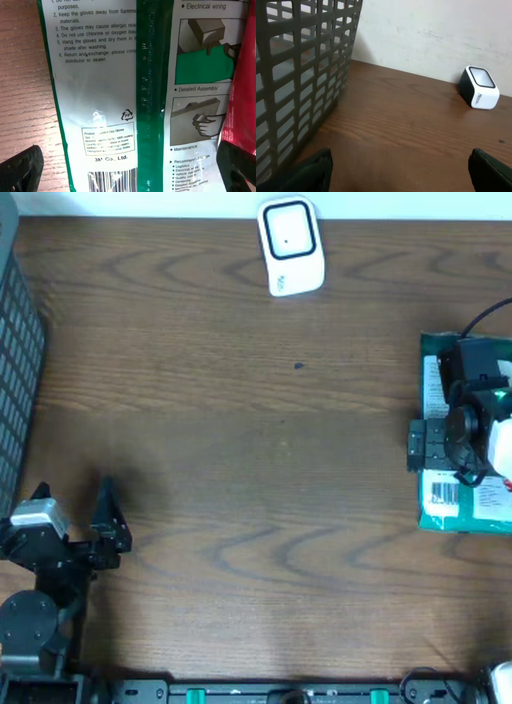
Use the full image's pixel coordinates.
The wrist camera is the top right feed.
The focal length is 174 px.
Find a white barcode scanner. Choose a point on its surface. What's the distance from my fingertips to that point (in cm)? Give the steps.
Where the fingertips would meet: pixel (397, 157), depth ~ 9.5 cm
White barcode scanner: pixel (479, 87), depth ~ 48.9 cm
Forward = object depth - fingertip depth = 48.9 - 9.5 = 39.4 cm
Right of the fingertips ~ 22.6 cm
Down from the fingertips ~ -5.8 cm
Distance = sqrt(forward**2 + right**2 + down**2) = sqrt(39.4**2 + 22.6**2 + (-5.8)**2) = 45.8 cm
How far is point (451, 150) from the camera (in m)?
0.350
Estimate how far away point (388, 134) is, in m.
0.347
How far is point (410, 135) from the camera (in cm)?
35.9
